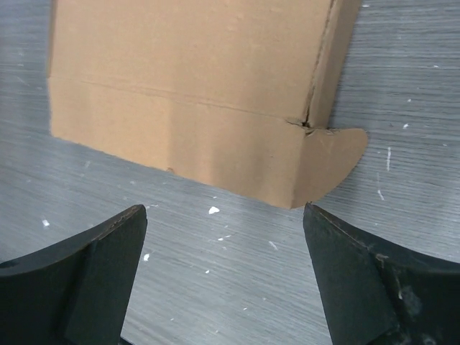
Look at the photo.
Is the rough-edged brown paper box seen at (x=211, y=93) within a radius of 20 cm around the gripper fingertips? Yep.
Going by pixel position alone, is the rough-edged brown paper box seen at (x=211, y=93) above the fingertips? Yep.
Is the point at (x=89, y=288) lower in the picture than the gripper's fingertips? Yep.
